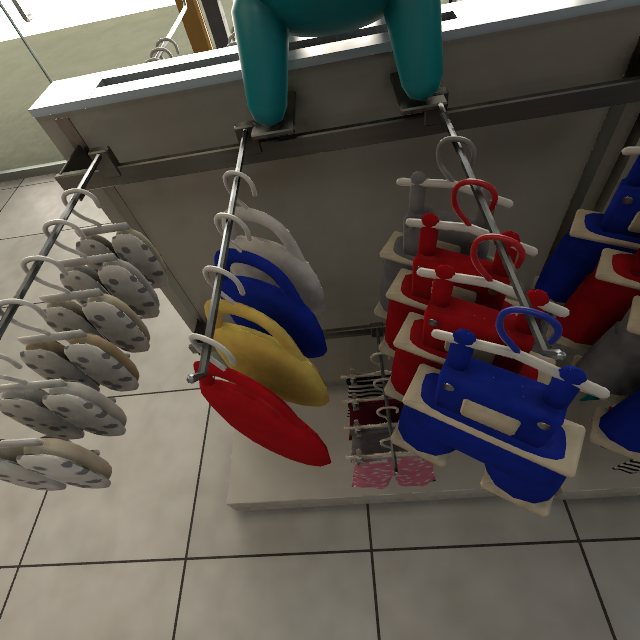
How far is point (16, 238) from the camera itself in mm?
2399

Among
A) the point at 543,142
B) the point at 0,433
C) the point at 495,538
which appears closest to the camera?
the point at 543,142

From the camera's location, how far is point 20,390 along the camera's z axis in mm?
416

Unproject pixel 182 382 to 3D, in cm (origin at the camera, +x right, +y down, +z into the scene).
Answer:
(-55.3, 25.1, 158.7)

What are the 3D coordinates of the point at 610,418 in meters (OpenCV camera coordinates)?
(0.392, 0.133, 0.533)

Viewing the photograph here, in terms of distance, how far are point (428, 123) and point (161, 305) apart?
63.36 inches

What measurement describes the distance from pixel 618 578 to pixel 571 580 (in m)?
0.115

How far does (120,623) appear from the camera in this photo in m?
1.130

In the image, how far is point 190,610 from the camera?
3.681 ft

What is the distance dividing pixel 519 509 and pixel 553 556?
0.130 m

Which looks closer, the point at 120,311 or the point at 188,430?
the point at 120,311

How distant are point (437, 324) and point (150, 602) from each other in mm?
1247

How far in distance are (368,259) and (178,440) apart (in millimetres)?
1017

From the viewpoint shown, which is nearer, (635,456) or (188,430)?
(635,456)

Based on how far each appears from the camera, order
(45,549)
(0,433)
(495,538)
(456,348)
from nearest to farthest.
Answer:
(456,348) < (495,538) < (45,549) < (0,433)

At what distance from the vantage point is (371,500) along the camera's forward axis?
3.874ft

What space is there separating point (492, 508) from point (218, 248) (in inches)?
41.54

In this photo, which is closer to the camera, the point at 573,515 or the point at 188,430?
the point at 573,515

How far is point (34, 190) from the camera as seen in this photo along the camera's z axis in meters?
2.718

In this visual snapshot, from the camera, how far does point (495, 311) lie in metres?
0.434

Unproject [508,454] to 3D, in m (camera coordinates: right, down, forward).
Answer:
(0.204, 0.146, 0.427)

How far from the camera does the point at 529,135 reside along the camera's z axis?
2.155 ft

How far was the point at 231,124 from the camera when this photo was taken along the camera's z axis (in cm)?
63.2
